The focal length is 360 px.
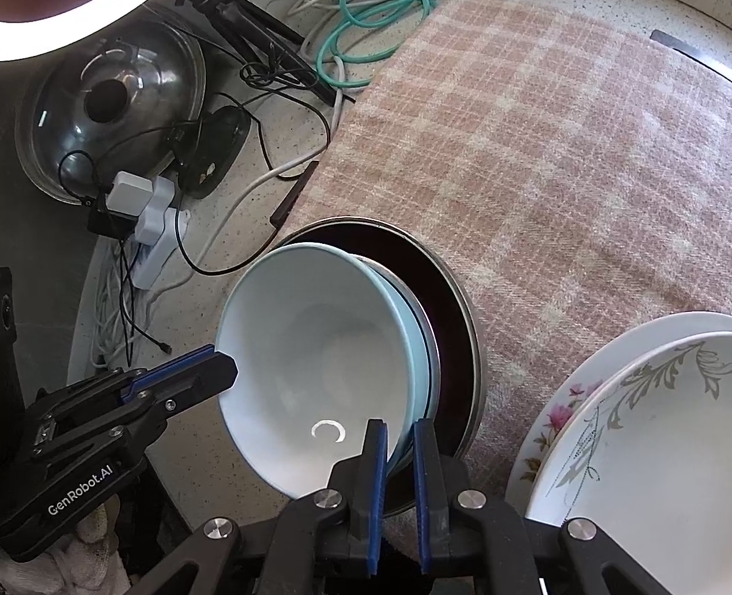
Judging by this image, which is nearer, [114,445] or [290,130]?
[114,445]

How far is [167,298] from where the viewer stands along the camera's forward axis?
0.418 m

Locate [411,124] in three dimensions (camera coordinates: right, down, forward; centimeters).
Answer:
(3.1, -12.9, 23.9)

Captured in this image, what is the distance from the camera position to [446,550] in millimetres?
60

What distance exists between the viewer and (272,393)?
0.172m

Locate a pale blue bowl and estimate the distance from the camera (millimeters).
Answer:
[317,353], 172 millimeters

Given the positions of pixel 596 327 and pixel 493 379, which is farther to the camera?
pixel 493 379

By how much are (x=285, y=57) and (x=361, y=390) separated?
311mm

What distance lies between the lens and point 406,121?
24.3 centimetres

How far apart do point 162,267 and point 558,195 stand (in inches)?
18.48

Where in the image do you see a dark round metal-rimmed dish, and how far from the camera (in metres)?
[455,330], 0.136 metres

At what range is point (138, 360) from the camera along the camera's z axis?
1.454 feet

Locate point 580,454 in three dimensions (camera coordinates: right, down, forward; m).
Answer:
(0.096, 0.069, 0.127)

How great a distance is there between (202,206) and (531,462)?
0.437 m

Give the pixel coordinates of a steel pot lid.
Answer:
(109, 105)

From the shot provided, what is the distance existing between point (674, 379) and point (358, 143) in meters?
0.257

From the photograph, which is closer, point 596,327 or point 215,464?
point 596,327

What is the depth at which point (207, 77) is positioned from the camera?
43.0cm

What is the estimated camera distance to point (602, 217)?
0.168 meters

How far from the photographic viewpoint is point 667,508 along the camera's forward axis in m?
0.106
